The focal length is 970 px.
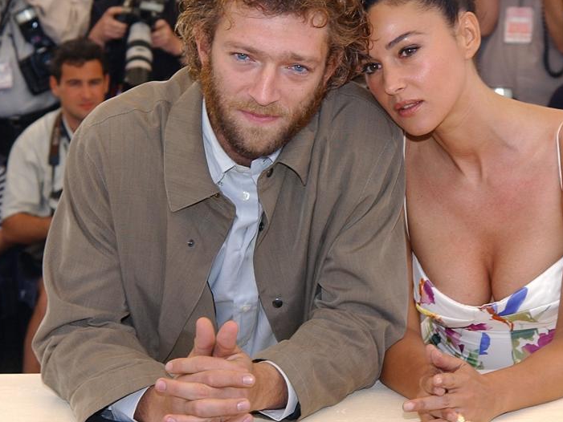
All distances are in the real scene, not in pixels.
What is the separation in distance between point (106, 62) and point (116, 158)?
221cm

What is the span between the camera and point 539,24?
3.76 m

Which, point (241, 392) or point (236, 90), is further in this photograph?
point (236, 90)

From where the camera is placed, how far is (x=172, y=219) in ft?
5.73

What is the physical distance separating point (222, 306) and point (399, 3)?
0.68 metres

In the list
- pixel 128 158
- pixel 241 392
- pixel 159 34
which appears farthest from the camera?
pixel 159 34

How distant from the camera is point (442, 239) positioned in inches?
79.4

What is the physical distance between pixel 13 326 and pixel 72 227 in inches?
89.6

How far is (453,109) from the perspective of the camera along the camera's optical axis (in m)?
1.95

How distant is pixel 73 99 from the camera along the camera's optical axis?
379cm

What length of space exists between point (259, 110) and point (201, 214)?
22 centimetres

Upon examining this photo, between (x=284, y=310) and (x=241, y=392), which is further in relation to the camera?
(x=284, y=310)

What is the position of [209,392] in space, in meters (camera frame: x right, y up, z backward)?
(-0.11, -0.27, -1.45)

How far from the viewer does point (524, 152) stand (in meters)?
1.94

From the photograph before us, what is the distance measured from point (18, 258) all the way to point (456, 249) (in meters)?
2.20

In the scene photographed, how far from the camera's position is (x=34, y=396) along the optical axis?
64.3 inches

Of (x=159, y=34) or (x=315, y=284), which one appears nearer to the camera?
(x=315, y=284)

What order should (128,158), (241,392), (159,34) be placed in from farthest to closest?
1. (159,34)
2. (128,158)
3. (241,392)

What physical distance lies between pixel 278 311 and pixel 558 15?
7.74 ft

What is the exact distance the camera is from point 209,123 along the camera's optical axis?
6.08 ft

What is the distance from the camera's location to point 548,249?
1.91m

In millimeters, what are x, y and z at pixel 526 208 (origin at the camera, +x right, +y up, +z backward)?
(496, 6, -1940)

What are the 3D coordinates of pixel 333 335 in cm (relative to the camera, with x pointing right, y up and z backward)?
(9, -21, -165)
